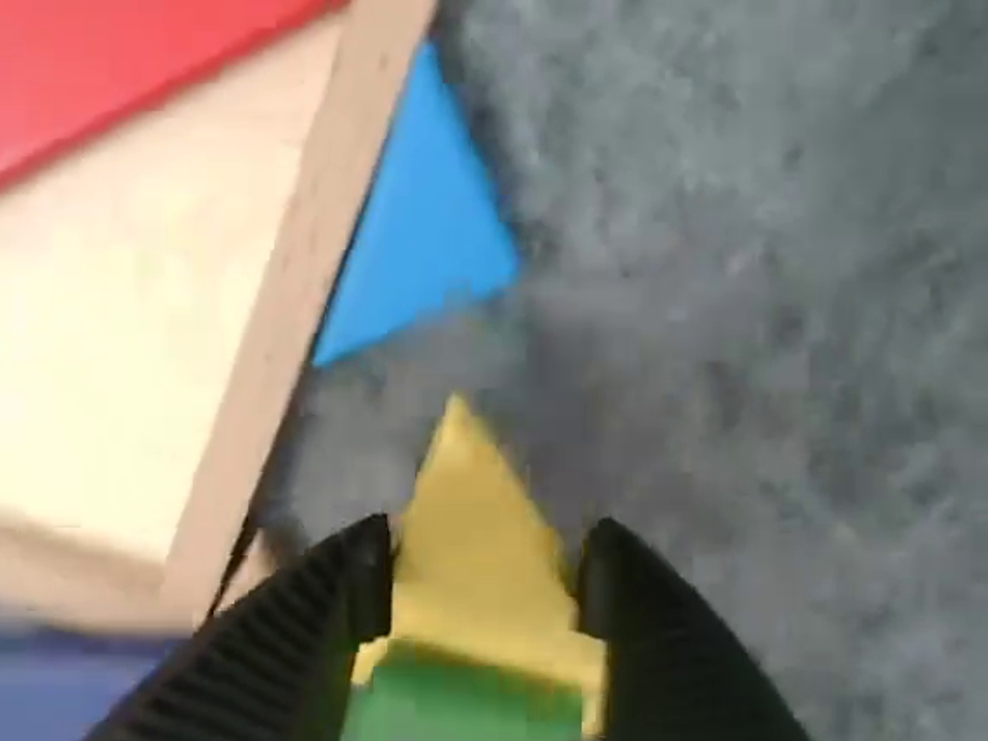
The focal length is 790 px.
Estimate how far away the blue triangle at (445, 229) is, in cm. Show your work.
Physical span ≈ 2.3 cm
Endpoints: (366, 202), (517, 254)
Apparent span = √((517 − 366)² + (254 − 202)²) = 160 px
Depth = focal length × physical span / apparent span = 790 × 2.3 / 160 = 11.4 cm
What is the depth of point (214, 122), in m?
0.112
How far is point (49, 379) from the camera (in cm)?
12.5
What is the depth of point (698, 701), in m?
0.088
